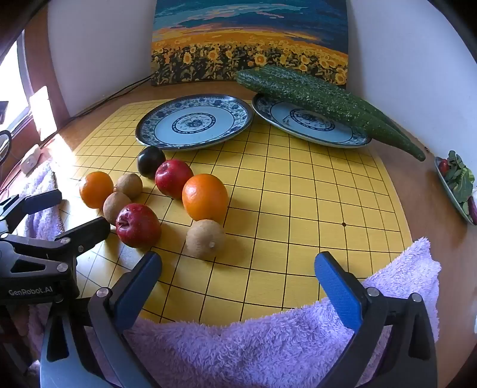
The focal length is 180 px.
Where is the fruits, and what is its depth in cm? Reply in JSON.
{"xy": [173, 178], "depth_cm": 12.6}
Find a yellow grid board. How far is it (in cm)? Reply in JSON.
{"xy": [298, 209], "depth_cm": 14.0}
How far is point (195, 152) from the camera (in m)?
0.180
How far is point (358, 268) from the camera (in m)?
0.107
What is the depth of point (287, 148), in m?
0.188
